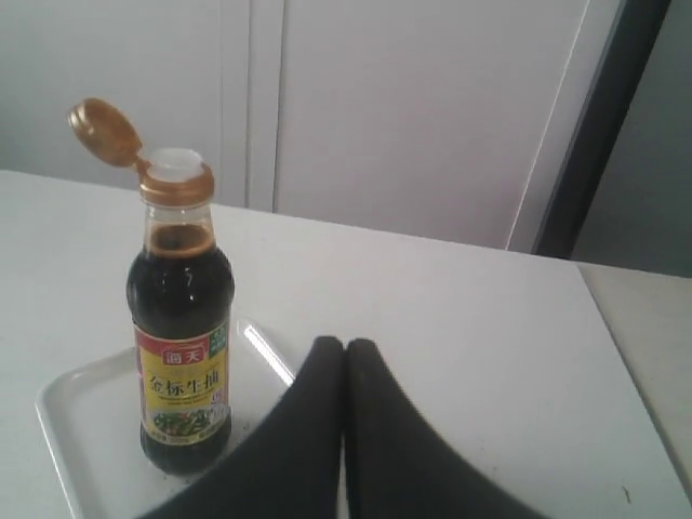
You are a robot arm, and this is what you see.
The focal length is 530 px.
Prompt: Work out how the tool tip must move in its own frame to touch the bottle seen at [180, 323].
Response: 3.9 inches to the left, 3.6 inches down, 7.4 inches forward

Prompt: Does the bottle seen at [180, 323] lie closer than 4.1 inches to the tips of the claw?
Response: No

